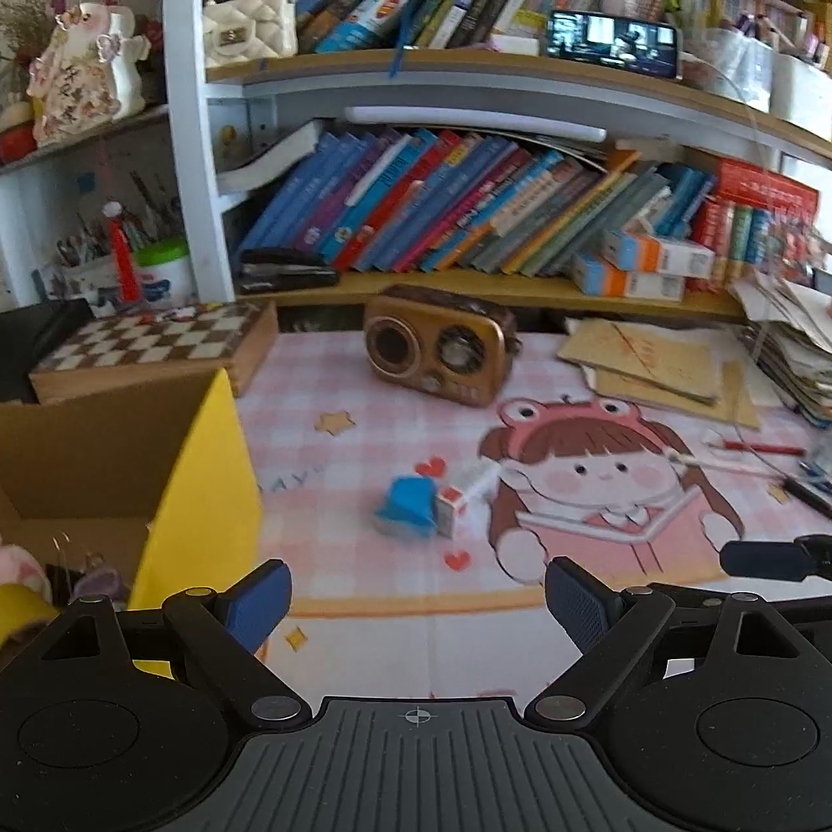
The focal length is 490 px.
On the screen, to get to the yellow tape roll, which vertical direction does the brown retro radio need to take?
Down.

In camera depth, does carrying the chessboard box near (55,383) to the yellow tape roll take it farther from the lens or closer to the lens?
Closer.

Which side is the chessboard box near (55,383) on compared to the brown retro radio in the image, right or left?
Left.

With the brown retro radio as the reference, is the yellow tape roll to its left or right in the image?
Left.

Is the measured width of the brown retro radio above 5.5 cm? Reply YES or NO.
YES.

